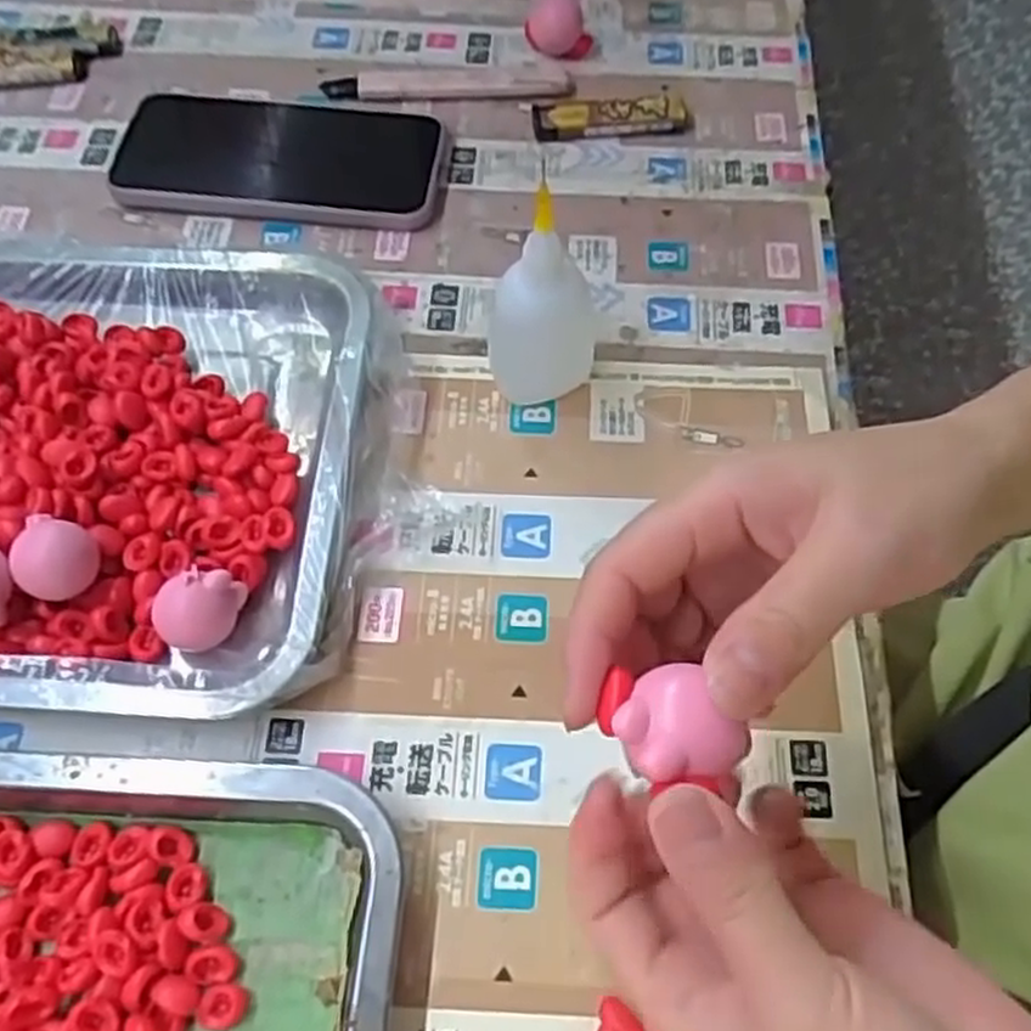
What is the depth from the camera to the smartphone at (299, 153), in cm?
45.8
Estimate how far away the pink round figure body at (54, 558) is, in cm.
33.6
